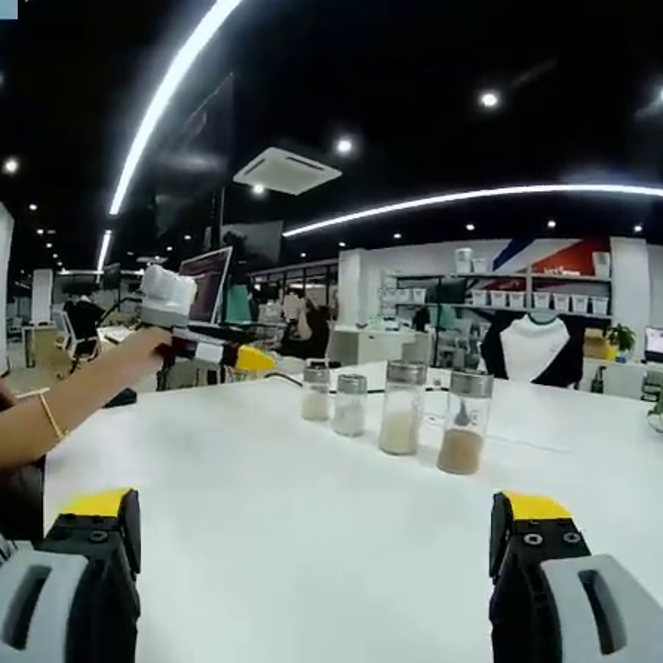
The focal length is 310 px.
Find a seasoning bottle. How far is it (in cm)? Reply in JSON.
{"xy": [405, 377], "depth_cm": 38.3}
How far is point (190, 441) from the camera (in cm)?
41.0
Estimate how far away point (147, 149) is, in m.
2.469
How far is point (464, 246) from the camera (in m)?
4.991
